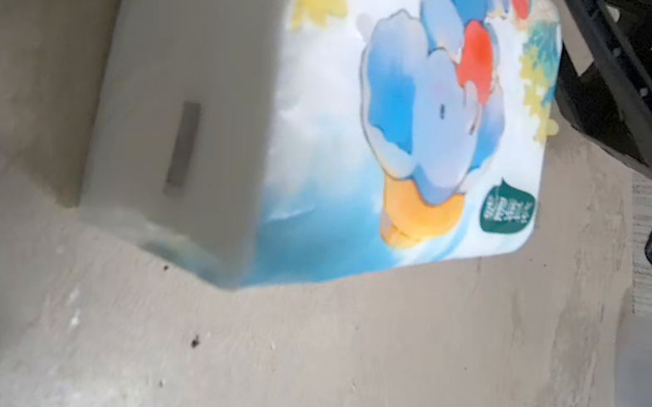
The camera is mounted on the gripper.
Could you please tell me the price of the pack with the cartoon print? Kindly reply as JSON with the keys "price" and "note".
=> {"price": null, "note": "The price can't be told from the photo."}
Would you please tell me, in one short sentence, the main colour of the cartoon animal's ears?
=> The cartoon animal's ears are mainly blue.
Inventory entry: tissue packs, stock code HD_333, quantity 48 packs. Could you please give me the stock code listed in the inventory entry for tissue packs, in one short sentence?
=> The stock code for the tissue packs is HD_333.
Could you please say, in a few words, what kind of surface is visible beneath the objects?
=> A plain, slightly dirty floor
Along the viewing direction, how far away is the white elephant-print pack located at (x=403, y=82)? Reply in plain English.
=> Around 11.4 centimetres.
Check if the spot at pixel (x=221, y=365) is closer to camera than the spot at pixel (x=163, y=33). Reply YES or NO.
=> NO
Say the depth of the spot at pixel (x=191, y=232). Reply in plain English.
=> 10.0 centimetres, roughly.
What's the depth to the spot at pixel (x=580, y=350)? Reply in plain English.
=> Depth: 45.1 centimetres.
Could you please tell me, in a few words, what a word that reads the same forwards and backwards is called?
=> A palindrome
